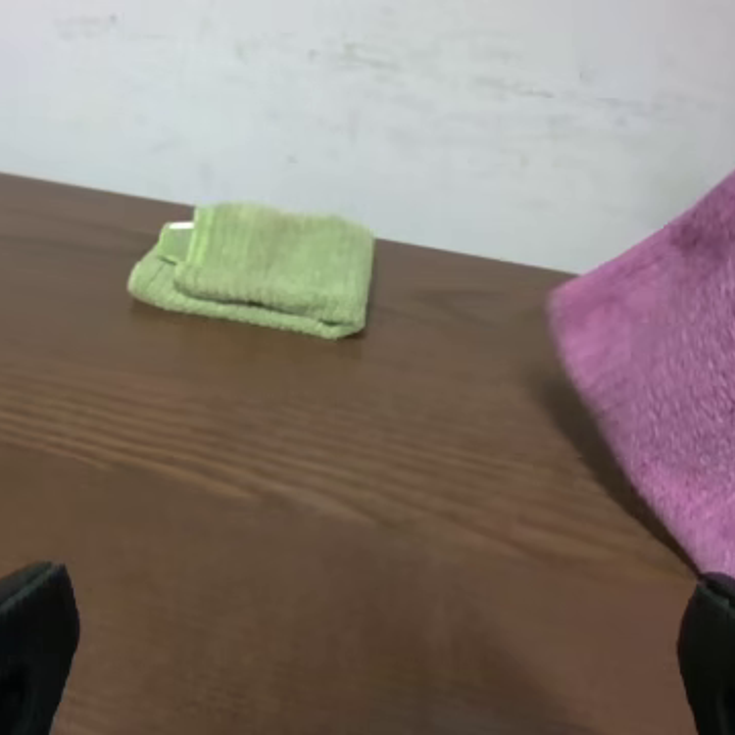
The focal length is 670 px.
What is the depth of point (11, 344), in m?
0.417
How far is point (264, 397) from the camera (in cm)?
40.1
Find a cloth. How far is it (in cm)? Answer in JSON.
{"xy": [268, 266], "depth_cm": 48.2}
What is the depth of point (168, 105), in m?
0.604
